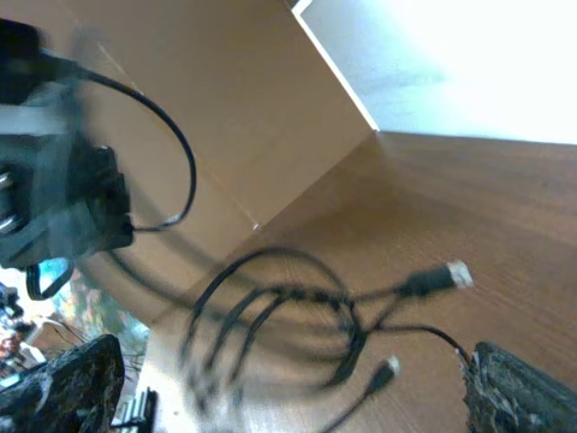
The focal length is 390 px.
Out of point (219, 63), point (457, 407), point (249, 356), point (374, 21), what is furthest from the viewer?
point (219, 63)

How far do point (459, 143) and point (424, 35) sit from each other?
7.93 inches

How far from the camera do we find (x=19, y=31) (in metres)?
0.21

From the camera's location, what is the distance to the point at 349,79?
97.1cm

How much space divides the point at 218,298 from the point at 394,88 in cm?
59.0

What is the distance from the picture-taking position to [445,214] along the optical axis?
562mm

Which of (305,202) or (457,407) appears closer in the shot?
(457,407)

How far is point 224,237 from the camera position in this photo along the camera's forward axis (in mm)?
1025

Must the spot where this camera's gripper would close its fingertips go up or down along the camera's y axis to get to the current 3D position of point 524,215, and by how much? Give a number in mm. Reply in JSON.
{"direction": "up", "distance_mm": 36}

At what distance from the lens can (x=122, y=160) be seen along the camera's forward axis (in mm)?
932

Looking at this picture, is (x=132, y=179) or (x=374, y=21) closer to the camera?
(x=374, y=21)

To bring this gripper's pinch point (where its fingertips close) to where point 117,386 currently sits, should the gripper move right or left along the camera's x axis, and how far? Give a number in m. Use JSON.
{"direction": "left", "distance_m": 0.044}

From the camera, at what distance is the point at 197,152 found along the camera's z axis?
37.93 inches

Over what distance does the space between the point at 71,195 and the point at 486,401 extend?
0.19 metres

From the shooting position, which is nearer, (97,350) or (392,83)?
(97,350)

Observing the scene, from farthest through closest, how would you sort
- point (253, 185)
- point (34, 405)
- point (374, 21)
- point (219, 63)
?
point (253, 185) → point (219, 63) → point (374, 21) → point (34, 405)

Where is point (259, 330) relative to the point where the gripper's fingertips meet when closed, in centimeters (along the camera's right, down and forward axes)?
(-5.2, 15.6, 56.2)

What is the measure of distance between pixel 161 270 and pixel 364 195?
561 mm

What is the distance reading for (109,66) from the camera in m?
0.89

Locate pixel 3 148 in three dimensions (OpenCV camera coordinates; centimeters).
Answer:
(-14.1, -3.4, 19.5)

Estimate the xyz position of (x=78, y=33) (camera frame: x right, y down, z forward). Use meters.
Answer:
(-0.457, -0.400, 0.858)

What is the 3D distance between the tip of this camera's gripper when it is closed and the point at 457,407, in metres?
0.31

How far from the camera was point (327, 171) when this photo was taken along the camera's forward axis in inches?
40.96

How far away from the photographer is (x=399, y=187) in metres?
0.72

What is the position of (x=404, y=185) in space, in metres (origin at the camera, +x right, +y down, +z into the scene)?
(0.212, -0.056, 0.706)

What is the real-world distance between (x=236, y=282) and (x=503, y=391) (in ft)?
2.71

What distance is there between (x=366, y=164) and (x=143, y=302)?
0.67m
